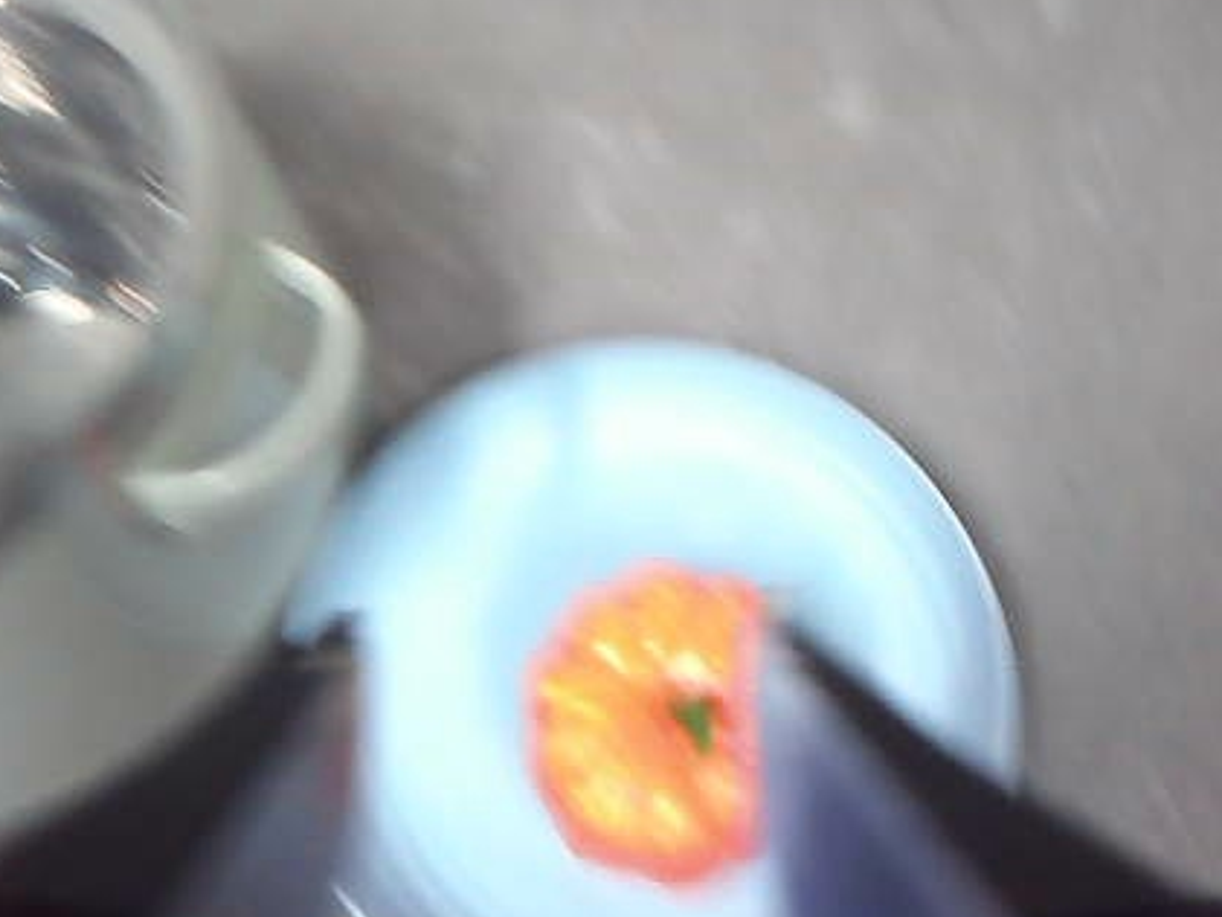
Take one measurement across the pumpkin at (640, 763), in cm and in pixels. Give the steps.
True size ≈ 7.7 cm
Edges: (635, 876), (649, 563)
Size in the image = √((649 - 635)² + (876 - 563)²) = 313 px
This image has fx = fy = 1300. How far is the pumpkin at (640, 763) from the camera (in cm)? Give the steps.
Distance from the camera = focal length · true size / size in the image = 1300 · 7.7 / 313 = 32.0 cm
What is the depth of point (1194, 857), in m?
0.341
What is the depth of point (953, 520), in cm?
37.0
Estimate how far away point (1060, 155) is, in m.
0.455
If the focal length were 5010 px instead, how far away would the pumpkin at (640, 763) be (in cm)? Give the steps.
Distance from the camera = focal length · true size / size in the image = 5010 · 7.7 / 313 = 123.2 cm
